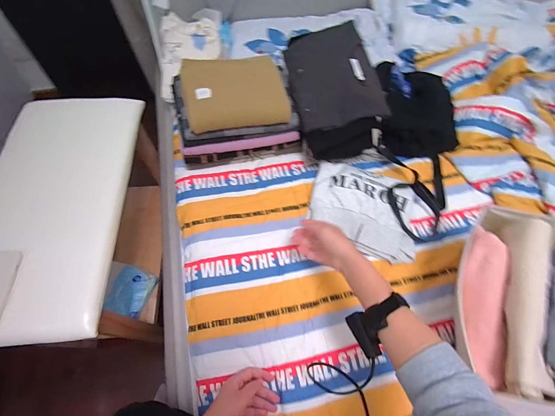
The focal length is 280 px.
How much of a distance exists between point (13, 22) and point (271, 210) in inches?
53.30

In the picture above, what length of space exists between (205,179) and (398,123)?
57.9 cm

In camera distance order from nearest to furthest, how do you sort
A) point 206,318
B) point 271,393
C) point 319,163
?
point 271,393 → point 206,318 → point 319,163

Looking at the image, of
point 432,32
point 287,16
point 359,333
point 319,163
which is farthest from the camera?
point 287,16

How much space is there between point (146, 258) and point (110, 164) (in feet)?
1.352

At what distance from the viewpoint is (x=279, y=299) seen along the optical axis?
0.626 m

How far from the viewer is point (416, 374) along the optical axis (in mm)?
334

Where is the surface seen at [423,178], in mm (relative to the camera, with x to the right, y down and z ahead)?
(420, -84, 811)

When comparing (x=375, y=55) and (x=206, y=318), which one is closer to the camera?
(x=206, y=318)

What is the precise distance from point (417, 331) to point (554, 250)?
1.080ft

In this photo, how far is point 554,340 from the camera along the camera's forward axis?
1.403 ft

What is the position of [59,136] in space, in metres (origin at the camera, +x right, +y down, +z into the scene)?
(-0.533, -0.175, 0.694)

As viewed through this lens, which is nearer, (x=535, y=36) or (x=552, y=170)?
(x=552, y=170)

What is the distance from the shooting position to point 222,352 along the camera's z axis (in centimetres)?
57.8

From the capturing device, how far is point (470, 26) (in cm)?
94.2

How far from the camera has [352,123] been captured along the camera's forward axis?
0.722m

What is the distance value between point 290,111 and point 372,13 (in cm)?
66.7

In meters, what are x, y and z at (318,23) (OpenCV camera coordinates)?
(0.154, -0.689, 1.067)

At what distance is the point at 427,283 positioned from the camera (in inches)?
25.62

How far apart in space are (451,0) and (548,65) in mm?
406

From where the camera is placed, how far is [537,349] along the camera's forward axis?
409 millimetres

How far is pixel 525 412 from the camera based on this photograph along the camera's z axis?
21.53 inches

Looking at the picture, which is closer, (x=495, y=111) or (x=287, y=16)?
(x=495, y=111)
